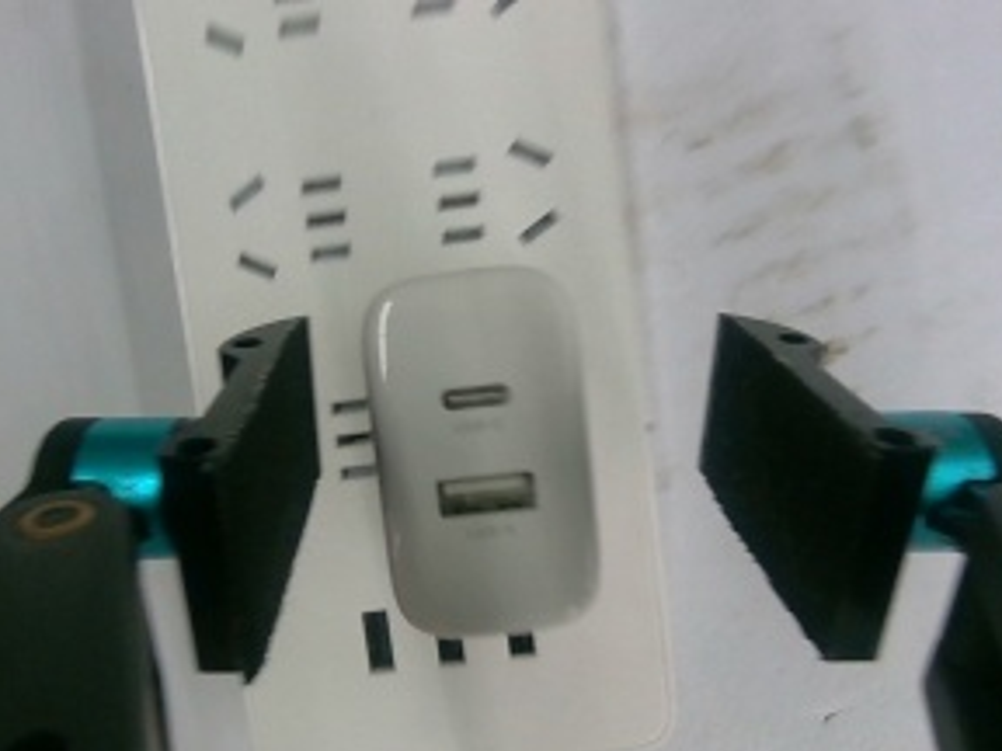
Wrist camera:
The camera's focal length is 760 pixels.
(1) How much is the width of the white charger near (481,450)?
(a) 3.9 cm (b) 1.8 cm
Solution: (a)
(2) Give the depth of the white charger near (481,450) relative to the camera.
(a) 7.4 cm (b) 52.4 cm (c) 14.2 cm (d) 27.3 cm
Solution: (c)
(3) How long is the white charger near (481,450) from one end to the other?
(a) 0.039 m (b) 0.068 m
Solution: (b)
